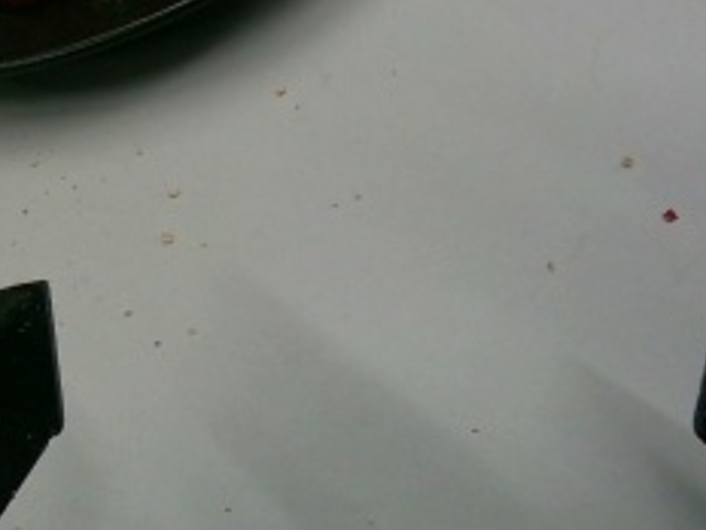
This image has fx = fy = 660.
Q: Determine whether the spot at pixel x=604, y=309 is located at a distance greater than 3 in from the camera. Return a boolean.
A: true
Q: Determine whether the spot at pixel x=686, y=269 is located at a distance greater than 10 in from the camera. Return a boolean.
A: false
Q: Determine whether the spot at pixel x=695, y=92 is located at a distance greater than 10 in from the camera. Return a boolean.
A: false
